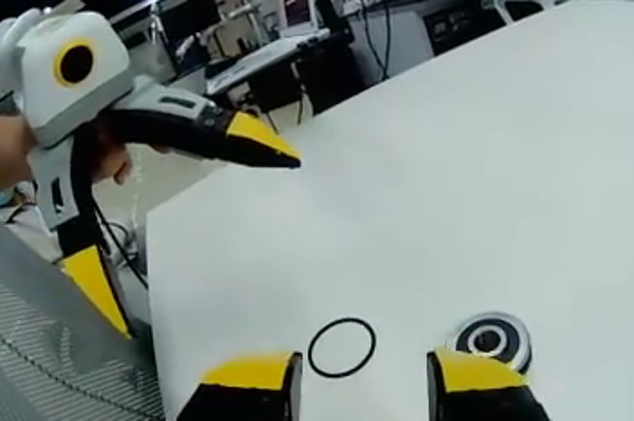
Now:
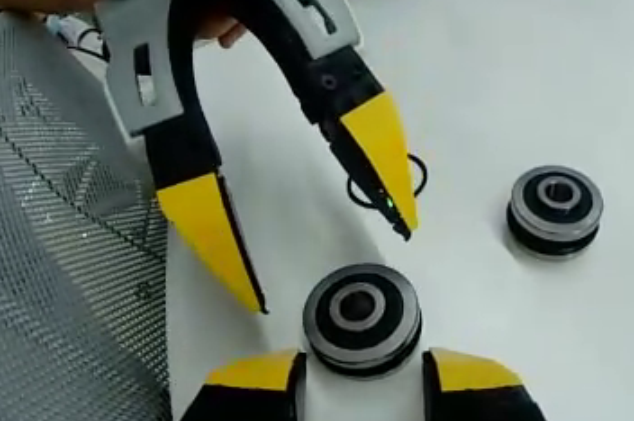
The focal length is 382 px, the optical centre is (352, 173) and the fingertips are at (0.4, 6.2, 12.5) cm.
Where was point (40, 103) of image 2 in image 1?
[22, 303]
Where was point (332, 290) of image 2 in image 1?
out of view
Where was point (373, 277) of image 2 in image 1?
out of view
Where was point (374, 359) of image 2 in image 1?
out of view
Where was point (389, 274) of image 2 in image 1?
out of view
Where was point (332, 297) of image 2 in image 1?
out of view
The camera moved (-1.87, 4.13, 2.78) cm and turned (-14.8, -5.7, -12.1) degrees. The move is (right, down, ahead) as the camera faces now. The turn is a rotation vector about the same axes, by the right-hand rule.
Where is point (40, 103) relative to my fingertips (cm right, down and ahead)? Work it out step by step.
In image 1: (22, 303)
Lens distortion: too large to triangulate
Estimated depth ≈ 19.0 cm
Right of the camera ≈ -21.1 cm
Down from the camera ≈ -4.8 cm
Offset = (right, down, depth) − fingertips = (-21.1, -4.8, 19.0) − (0.4, 6.2, 12.5) = (-21.5, -11.0, 6.5) cm
Is that point where the fingertips would close? no
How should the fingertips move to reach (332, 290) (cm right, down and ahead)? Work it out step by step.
In image 1: out of view, so can't triangulate
Estimated depth ≈ 13.4 cm
Right of the camera ≈ -0.7 cm
Down from the camera ≈ 4.3 cm
Offset = (right, down, depth) − fingertips = (-0.7, 4.3, 13.4) − (0.4, 6.2, 12.5) = (-1.1, -1.9, 0.9) cm
Is that point where the fingertips would close? no
